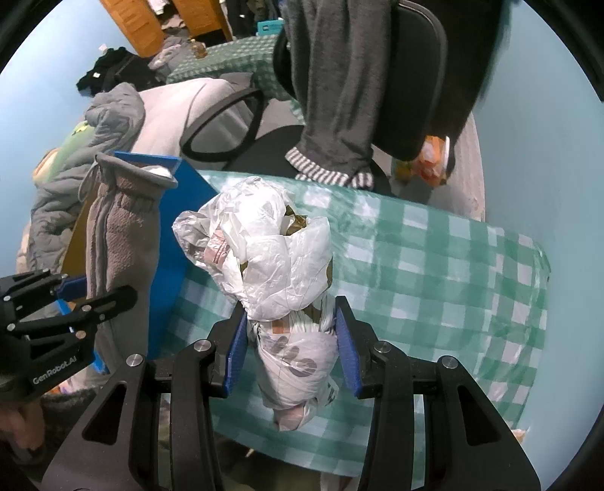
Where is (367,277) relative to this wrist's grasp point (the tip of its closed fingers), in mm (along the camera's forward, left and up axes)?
(145, -91, -3)

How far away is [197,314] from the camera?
0.999 ft

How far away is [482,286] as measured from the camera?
0.762ft

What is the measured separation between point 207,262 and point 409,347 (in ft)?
0.820

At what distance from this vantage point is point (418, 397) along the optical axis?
0.209 metres

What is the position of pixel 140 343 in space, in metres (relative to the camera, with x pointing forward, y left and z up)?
(0.159, 0.133, -0.086)

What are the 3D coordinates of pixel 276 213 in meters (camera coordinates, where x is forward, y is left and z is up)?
(0.104, 0.007, 0.014)

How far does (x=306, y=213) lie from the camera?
317mm

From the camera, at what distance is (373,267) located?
0.276 m

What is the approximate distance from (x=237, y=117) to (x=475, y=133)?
3.795 ft

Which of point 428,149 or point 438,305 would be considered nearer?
point 438,305

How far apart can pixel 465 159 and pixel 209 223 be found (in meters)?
1.011

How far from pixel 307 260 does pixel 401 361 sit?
0.055 meters

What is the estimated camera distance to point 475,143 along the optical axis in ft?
2.008

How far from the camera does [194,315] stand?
30.5cm

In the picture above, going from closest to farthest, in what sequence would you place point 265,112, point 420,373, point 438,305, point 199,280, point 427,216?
point 420,373 → point 438,305 → point 427,216 → point 199,280 → point 265,112

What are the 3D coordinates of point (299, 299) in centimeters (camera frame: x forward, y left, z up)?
(9.4, -0.3, -2.2)

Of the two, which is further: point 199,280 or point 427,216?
point 199,280

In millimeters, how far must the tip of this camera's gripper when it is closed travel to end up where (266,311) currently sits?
39

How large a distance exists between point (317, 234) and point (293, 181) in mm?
252

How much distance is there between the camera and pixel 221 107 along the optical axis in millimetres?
547

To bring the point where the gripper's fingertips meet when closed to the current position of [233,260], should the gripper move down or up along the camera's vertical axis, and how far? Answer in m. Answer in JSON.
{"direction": "up", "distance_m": 0.029}

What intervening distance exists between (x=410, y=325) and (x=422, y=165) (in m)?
0.676

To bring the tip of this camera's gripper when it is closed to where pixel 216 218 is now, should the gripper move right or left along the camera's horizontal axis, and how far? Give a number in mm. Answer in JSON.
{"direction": "left", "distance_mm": 40}

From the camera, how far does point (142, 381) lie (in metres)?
0.053

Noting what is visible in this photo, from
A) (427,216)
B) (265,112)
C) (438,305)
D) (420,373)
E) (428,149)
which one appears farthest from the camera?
(265,112)
